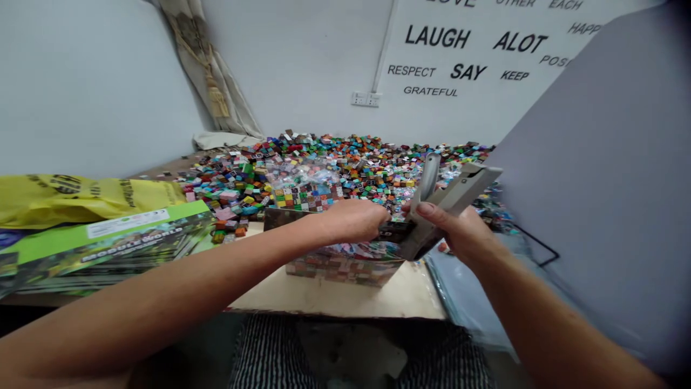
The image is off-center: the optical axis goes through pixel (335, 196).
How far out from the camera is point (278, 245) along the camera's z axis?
0.15 meters

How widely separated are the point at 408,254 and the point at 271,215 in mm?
208

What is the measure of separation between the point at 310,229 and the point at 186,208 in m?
0.42

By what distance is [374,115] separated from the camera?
1.12 meters

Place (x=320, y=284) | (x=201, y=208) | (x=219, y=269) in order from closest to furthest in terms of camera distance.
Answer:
(x=219, y=269)
(x=320, y=284)
(x=201, y=208)

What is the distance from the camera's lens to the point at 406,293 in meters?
0.35

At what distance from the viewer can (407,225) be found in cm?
25.1

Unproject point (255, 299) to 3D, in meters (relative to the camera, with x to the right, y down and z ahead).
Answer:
(-0.148, 0.251, 0.316)

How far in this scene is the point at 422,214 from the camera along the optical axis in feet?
0.59

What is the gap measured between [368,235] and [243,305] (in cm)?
30.4

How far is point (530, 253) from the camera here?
1.471 feet

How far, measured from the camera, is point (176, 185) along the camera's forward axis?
535 mm

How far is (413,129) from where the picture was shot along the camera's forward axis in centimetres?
116.6

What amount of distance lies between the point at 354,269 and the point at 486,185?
0.873 feet

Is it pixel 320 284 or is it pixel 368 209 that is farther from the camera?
pixel 320 284

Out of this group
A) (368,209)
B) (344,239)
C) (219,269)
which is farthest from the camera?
(368,209)

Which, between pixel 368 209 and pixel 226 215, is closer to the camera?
pixel 368 209

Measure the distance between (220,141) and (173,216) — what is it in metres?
0.92

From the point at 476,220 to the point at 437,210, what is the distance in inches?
1.93

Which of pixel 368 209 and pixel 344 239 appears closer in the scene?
pixel 344 239

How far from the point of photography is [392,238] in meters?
0.27

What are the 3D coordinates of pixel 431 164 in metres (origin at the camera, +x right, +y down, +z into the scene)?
(0.128, -0.057, 0.228)

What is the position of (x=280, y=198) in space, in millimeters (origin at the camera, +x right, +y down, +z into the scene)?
(-145, 4, 456)
